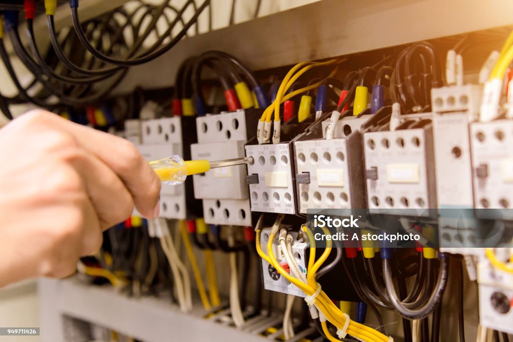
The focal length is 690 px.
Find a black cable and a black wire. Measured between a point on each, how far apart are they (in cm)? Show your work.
Black cable: pixel (48, 69), depth ≈ 64.9 cm
Black wire: pixel (330, 264), depth ≈ 52.6 cm
Difference across the image ≈ 30.1 cm
Depth difference = 64.9 - 52.6 = 12.3 cm
Distance = √(difference across the image² + depth difference²) = √(30.1² + 12.3²) = 32.5 cm
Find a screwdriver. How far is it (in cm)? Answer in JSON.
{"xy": [189, 168], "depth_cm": 49.0}
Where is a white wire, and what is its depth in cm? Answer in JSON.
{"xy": [234, 286], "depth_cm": 68.5}
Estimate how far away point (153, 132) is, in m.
0.67
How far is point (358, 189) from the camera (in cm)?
49.6
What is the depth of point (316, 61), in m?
0.57
